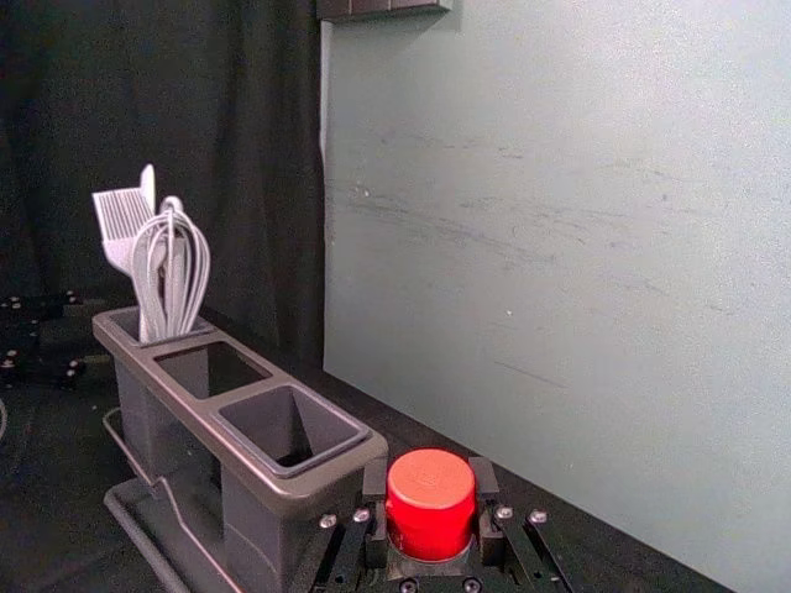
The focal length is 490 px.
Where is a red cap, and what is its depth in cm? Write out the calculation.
Location: (429, 504)
Opposite edges: (431, 449), (431, 561)
Span in pixels = 561 - 449 = 112 px
Physical span ~ 3.0 cm
Depth = focal length * physical span / span in pixels = 490 * 3.0 / 112 = 13.1 cm
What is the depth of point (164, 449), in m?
0.329
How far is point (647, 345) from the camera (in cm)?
64.5
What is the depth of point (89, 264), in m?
0.813
